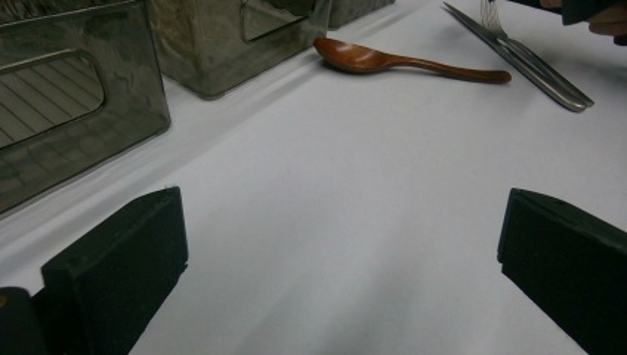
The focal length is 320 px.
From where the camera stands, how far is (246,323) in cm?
12.6

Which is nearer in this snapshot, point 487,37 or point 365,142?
point 365,142

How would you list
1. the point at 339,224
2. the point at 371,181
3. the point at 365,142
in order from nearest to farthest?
1. the point at 339,224
2. the point at 371,181
3. the point at 365,142

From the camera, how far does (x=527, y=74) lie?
0.302 meters

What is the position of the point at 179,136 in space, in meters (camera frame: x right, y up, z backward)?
(-0.082, 0.025, -0.198)

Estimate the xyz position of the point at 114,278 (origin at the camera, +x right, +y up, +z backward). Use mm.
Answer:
(-37, -19, -59)

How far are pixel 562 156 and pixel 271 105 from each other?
0.210m

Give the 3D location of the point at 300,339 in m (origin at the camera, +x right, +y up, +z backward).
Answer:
(-0.004, -0.063, -0.124)

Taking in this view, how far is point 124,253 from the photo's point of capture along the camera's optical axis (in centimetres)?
6.1

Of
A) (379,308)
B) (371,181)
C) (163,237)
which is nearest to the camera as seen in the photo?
(163,237)

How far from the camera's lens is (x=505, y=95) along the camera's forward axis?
27.5 cm

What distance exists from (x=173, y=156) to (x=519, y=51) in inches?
13.89

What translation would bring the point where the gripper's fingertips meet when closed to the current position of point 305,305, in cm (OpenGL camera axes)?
(-1.4, -4.7, -2.1)

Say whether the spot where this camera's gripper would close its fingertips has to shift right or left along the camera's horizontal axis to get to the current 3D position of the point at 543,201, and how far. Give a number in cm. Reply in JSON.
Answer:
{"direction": "right", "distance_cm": 4.5}

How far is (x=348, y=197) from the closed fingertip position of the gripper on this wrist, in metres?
0.065

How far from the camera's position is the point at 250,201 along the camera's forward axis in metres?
0.169

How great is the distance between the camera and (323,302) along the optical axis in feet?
0.441

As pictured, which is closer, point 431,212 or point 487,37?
point 431,212

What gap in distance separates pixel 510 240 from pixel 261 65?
214 millimetres

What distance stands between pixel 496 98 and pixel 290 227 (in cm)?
22.1

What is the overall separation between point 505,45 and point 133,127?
366 millimetres

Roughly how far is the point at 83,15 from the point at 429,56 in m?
0.281

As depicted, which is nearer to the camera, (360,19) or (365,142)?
(365,142)

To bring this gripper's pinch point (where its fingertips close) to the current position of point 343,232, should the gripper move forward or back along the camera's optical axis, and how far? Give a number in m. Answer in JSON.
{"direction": "forward", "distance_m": 0.048}

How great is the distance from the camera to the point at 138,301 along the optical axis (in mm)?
65

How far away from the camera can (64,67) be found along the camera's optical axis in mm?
223

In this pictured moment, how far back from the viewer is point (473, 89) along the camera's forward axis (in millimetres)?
277
